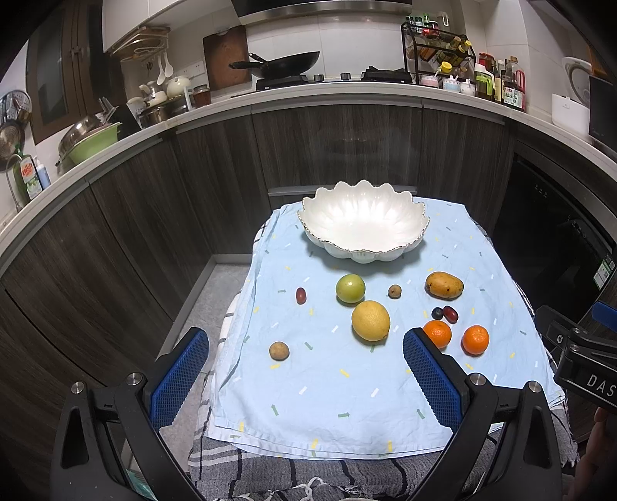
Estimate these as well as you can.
Looking at the lemon @ (369, 317), how wide is it?
A: 5 cm
B: 3 cm
-> A
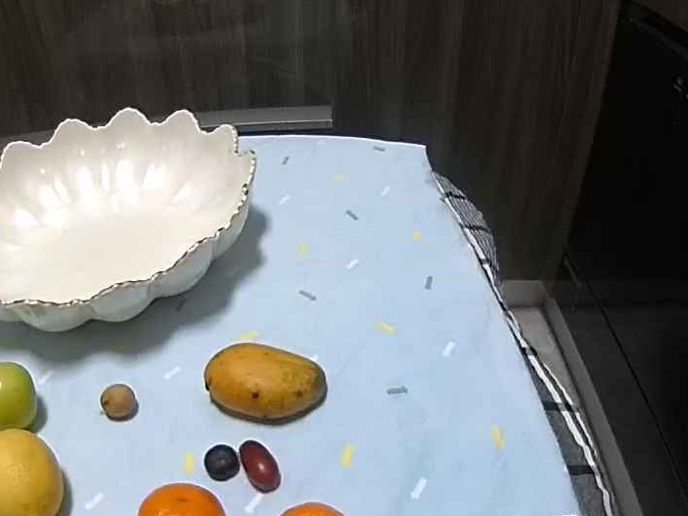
Looking at the mango @ (258, 381), how wide is it?
A: 2 cm
B: 5 cm
-> B
